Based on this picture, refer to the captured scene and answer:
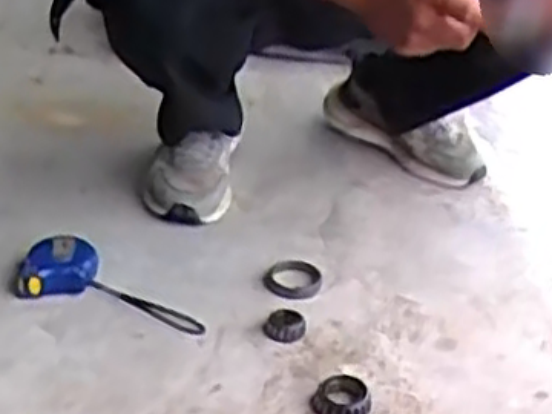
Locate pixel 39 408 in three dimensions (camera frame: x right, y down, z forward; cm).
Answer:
(-21.8, 18.6, 90.4)

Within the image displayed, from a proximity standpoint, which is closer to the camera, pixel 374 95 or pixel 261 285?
pixel 261 285

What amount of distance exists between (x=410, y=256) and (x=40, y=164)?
531mm

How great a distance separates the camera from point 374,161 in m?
1.278

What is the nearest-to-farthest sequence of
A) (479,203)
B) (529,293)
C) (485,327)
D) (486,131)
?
(485,327) < (529,293) < (479,203) < (486,131)

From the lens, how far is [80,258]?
3.561 feet

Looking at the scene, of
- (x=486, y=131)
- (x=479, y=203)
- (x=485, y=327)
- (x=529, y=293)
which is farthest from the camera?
(x=486, y=131)

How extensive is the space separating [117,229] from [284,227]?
0.650ft

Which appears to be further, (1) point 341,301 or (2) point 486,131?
(2) point 486,131

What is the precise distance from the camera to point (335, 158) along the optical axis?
4.478ft

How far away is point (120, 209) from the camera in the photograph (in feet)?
3.754

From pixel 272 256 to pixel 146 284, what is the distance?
0.158 meters

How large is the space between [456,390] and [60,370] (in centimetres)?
39.1

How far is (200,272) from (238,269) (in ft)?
0.160

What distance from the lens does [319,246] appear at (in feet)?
3.842

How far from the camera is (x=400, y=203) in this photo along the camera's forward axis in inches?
49.32

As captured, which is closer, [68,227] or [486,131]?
[68,227]

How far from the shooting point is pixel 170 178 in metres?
1.206

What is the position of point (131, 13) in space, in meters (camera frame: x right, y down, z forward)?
(-0.145, -0.194, 0.984)

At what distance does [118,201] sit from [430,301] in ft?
1.268

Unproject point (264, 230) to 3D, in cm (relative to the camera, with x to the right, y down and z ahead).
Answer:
(-1.3, 2.8, 114.6)

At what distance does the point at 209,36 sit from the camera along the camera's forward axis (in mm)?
1089

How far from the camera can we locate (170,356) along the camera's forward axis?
3.110 ft
